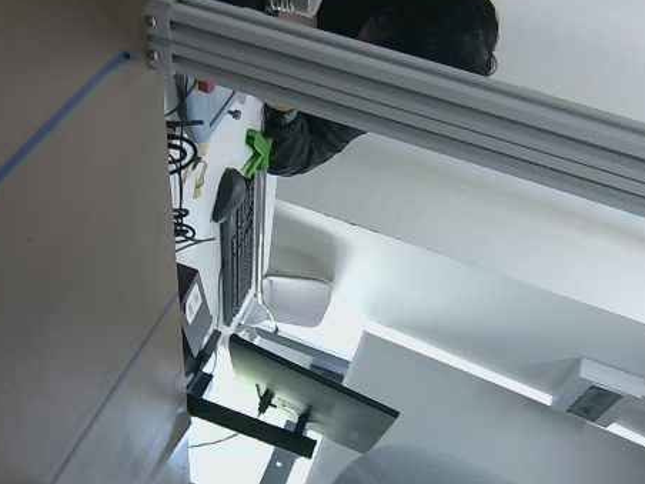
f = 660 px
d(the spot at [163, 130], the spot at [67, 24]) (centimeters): 21.1
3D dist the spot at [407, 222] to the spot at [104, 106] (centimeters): 206.3
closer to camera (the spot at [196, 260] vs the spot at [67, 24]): spot at [67, 24]
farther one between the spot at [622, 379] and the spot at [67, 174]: spot at [622, 379]
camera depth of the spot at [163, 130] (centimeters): 66.1
